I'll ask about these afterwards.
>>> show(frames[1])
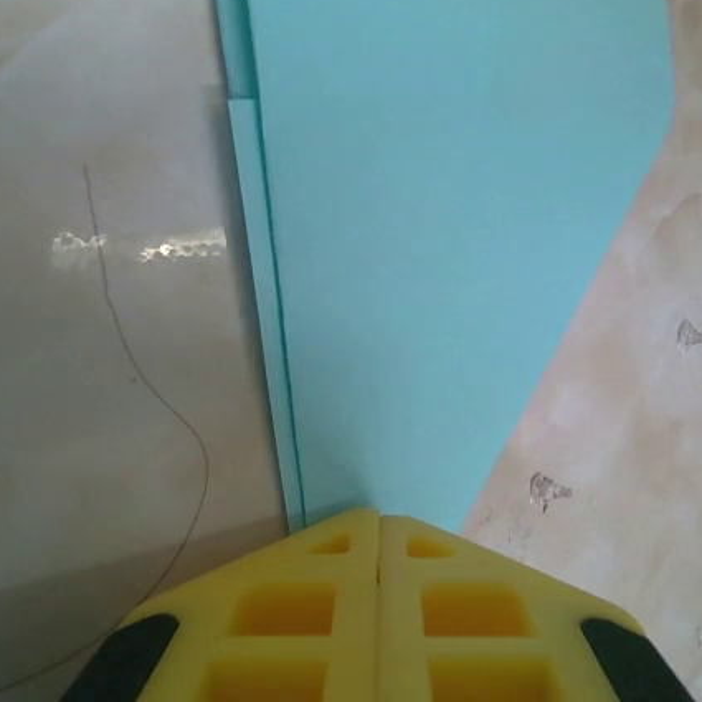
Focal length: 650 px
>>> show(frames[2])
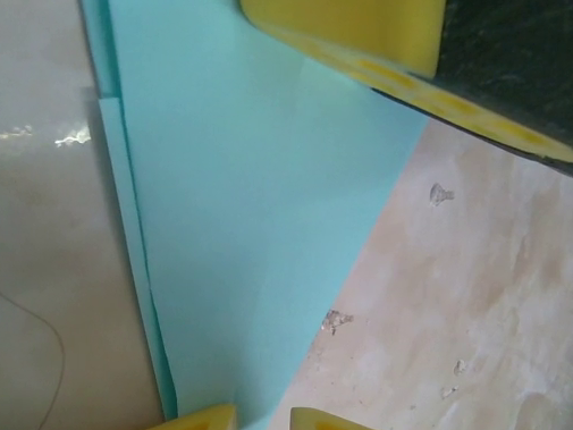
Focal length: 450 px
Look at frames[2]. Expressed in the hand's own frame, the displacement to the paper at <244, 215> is 0.4 centimetres to the left, 4.2 centimetres up and 1.5 centimetres forward.
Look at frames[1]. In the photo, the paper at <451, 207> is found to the right of the gripper.
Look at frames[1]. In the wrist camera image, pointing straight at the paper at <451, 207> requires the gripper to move up.
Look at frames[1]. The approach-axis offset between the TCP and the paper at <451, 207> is 2.8 centimetres.
